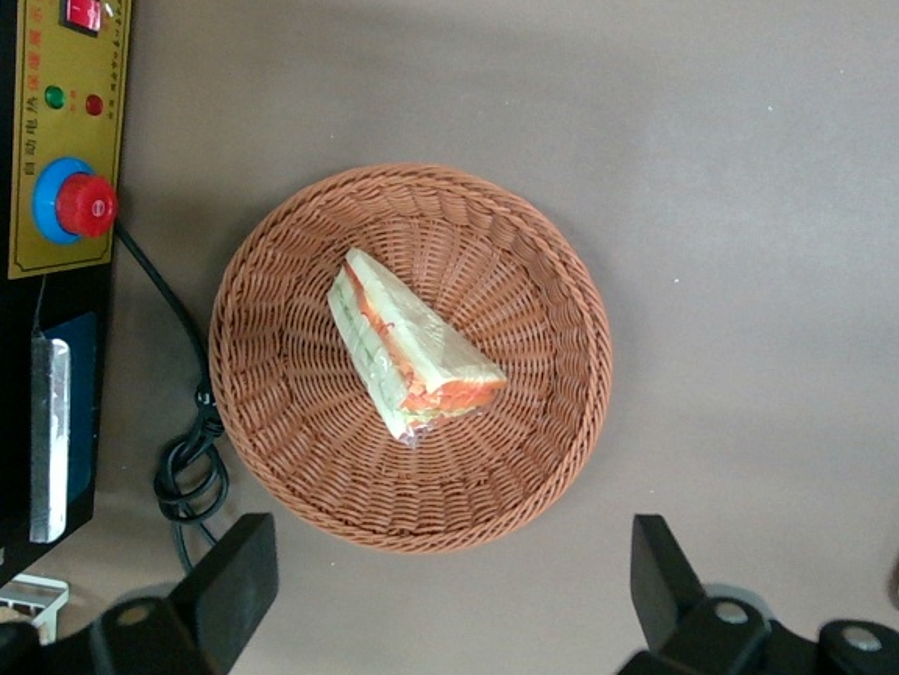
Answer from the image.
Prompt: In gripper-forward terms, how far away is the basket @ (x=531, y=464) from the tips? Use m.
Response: Still 0.298 m.

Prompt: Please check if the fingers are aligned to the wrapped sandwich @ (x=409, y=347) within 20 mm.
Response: No.

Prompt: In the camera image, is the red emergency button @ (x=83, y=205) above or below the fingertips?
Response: The red emergency button @ (x=83, y=205) appears above the fingertips in the camera image.

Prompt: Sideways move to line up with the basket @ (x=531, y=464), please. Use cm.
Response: Probably 3.6 cm right.

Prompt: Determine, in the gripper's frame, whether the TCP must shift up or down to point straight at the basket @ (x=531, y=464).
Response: It's down.

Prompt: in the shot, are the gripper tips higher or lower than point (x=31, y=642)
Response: In the shot, the gripper tips appear higher than point (x=31, y=642).

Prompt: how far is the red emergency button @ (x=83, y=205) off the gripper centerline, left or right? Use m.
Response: Looks like 0.266 m left.

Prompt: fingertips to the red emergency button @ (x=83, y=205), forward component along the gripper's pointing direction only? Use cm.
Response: Looks like 25.7 cm.

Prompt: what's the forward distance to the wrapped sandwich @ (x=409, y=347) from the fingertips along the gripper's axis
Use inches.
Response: I'd say 8.7 in.

